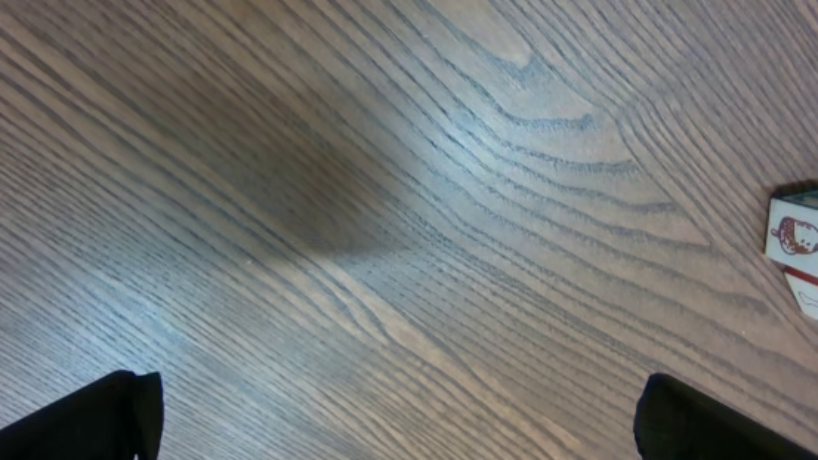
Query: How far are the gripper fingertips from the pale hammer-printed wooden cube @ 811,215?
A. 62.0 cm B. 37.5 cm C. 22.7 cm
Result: C.
